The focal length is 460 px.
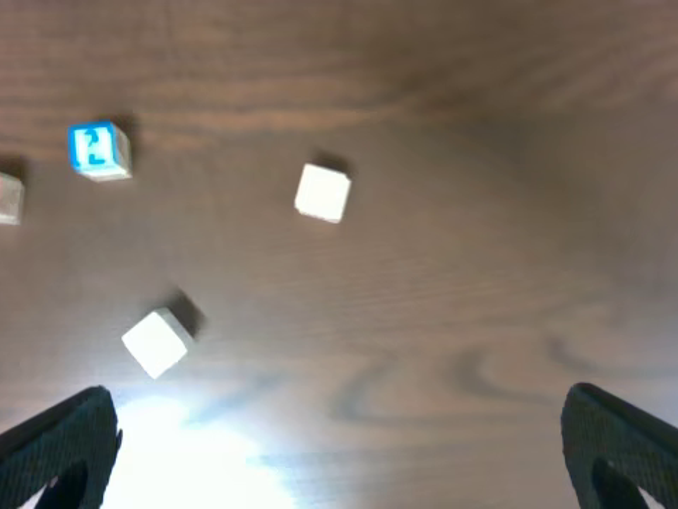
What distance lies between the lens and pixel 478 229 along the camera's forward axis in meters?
0.36

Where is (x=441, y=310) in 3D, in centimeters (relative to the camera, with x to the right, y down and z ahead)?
(7.9, 4.3, 35.7)

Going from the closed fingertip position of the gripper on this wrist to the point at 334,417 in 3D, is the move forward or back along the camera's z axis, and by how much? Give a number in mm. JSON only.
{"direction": "forward", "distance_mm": 249}

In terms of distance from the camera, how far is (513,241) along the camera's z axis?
1.198ft

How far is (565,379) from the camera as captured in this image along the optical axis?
1.192 feet

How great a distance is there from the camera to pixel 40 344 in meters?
0.33

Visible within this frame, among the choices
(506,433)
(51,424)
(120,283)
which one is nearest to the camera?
(51,424)

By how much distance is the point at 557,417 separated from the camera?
36.1 cm

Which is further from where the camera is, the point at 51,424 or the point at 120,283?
the point at 120,283

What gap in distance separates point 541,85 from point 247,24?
241 millimetres

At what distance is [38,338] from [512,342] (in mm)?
355

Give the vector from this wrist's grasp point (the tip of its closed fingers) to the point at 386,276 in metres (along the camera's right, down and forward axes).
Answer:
(0.038, -0.018, 0.259)

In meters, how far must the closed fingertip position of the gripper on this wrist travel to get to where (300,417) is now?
0.26

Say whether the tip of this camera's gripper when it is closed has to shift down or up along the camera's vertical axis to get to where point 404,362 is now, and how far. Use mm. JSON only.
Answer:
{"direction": "down", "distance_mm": 48}

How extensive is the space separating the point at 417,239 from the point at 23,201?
0.30m

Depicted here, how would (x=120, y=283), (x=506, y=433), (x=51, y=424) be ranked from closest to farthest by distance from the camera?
1. (x=51, y=424)
2. (x=120, y=283)
3. (x=506, y=433)

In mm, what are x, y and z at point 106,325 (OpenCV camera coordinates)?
(-170, 52, 332)

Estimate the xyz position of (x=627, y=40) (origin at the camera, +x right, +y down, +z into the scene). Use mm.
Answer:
(243, -180, 385)

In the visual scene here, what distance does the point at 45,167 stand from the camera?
13.15 inches

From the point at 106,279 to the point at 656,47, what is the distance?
0.48 metres

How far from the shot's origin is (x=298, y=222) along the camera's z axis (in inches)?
13.77

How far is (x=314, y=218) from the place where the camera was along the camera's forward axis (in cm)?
35.1

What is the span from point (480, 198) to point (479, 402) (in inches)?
6.25

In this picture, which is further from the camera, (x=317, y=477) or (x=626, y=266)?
(x=626, y=266)

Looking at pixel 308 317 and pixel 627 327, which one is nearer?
pixel 308 317

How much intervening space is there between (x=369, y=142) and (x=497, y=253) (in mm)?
134

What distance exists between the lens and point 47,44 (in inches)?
13.34
